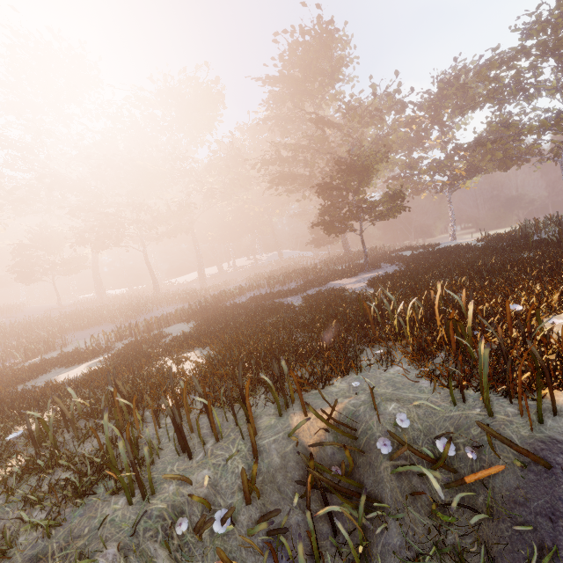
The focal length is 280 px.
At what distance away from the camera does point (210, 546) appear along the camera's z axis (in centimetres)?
371

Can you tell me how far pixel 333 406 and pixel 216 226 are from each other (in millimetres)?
71596

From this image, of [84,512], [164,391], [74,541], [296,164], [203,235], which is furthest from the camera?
[203,235]

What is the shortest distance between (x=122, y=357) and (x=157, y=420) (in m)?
7.13

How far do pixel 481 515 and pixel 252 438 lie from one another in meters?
2.79

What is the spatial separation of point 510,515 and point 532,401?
5.09ft

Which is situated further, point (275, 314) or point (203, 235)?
point (203, 235)

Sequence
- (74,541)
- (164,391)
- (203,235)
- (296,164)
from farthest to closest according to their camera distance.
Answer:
1. (203,235)
2. (296,164)
3. (164,391)
4. (74,541)

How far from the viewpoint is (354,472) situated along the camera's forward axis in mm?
4242

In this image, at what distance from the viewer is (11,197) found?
4025 cm

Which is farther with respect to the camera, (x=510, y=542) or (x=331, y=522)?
(x=331, y=522)

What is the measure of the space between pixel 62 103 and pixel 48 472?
5563 cm

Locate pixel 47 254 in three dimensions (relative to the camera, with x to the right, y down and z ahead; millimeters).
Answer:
(-36740, -4221, 44281)

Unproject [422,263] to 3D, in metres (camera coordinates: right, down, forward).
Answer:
(8.51, -1.09, 16.97)

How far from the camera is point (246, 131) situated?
5997 centimetres

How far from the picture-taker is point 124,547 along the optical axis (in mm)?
3287

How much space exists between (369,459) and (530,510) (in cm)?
176

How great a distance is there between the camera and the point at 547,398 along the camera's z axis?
3.93 metres

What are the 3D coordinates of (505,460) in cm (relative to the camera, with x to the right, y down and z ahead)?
(267, 214, 336)

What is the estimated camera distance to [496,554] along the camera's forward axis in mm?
3098

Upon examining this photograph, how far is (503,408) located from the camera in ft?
12.7

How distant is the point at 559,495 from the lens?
290cm

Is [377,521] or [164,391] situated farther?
[164,391]
